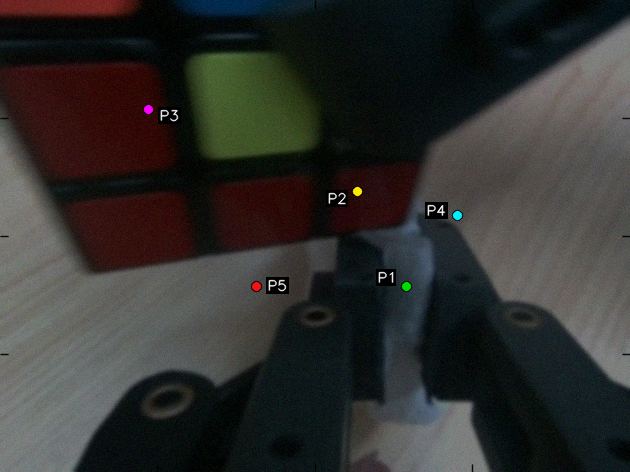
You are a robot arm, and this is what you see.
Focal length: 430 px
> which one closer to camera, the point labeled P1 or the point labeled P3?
The point labeled P3.
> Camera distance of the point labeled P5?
About 0.145 m.
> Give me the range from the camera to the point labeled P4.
About 0.165 m.
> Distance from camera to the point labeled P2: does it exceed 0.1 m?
No.
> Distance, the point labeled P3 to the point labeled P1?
About 0.062 m.
